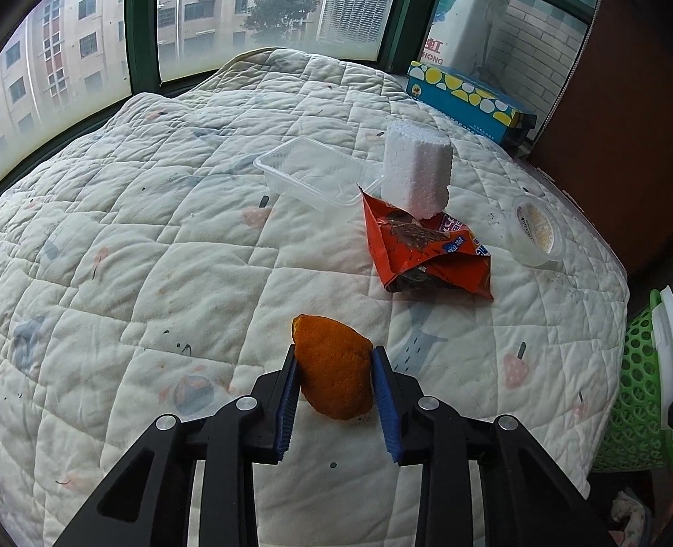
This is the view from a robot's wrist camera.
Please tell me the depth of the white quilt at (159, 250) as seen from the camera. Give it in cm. Around 15.8 cm.
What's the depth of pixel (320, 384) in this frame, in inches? Around 4.2 in.
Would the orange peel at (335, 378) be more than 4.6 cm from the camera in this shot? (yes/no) Yes.
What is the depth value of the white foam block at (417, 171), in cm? Around 16.8 cm.
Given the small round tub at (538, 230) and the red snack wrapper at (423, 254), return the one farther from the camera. The small round tub.
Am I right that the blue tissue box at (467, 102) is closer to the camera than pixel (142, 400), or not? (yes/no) No.
